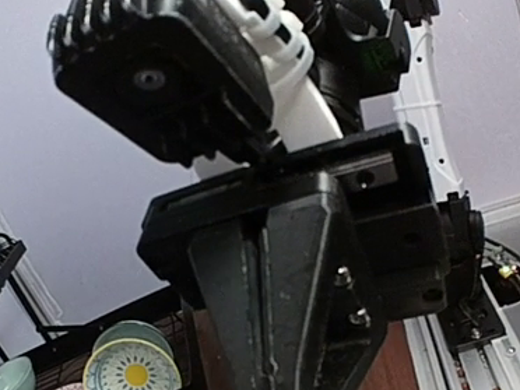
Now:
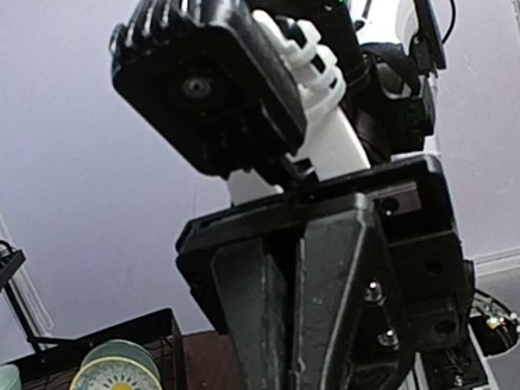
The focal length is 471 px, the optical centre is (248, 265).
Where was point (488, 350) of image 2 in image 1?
[503, 299]
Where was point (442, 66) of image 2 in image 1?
[435, 12]
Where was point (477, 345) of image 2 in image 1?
[491, 296]
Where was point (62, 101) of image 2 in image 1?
[47, 85]
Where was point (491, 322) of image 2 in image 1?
[503, 271]
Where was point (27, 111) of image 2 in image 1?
[13, 99]
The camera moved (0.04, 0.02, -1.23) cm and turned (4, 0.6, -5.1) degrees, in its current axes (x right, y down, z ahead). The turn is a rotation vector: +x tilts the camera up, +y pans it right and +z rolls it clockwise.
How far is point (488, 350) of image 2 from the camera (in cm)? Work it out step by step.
Same point in image 1: (503, 299)
Lens distortion: too large to triangulate
Depth ≈ 52.8 cm
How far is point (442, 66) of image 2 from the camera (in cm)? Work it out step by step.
Same point in image 1: (435, 12)
Lens distortion: too large to triangulate
Depth ≈ 44.3 cm
